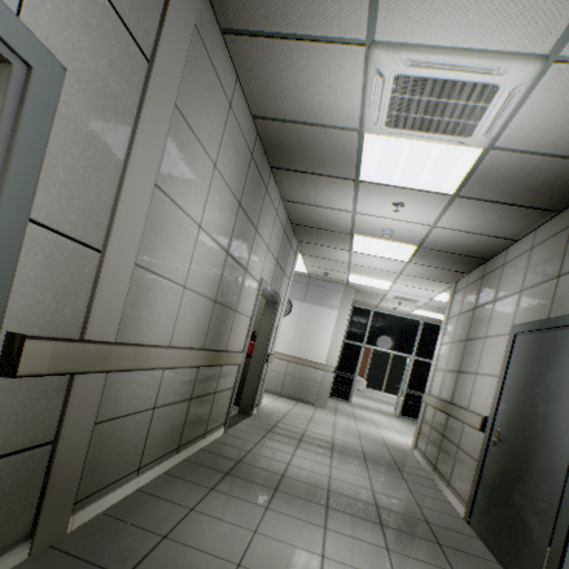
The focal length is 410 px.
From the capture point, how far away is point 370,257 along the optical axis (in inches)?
306

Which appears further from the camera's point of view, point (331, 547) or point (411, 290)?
point (411, 290)

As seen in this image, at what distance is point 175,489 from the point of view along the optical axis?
3.16m

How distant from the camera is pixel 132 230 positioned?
229 centimetres

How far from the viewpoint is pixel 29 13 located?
1.48 m

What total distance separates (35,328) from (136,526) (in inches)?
61.0

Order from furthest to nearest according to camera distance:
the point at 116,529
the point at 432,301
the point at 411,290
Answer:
1. the point at 432,301
2. the point at 411,290
3. the point at 116,529

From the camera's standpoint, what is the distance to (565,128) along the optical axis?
10.5 ft

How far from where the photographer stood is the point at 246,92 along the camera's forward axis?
3.59 m

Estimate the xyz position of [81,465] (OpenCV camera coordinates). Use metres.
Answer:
(-1.16, 1.04, 2.17)

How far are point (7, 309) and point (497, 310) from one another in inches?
213

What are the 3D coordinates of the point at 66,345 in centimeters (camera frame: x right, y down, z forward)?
(-103, 29, 186)

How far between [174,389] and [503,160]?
3339 mm

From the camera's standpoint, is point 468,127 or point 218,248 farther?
point 218,248

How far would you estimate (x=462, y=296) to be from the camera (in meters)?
7.42

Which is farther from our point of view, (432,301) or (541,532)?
(432,301)

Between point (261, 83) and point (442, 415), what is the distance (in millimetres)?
5411

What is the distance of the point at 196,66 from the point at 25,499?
2650mm

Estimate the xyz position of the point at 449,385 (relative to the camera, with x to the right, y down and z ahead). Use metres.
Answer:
(2.56, 1.63, 6.61)

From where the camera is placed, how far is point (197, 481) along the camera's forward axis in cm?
346

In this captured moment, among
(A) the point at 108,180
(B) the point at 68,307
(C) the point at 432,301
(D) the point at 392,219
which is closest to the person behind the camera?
(B) the point at 68,307

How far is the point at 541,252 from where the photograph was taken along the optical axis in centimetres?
465

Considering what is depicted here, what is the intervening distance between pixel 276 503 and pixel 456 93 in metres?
3.39
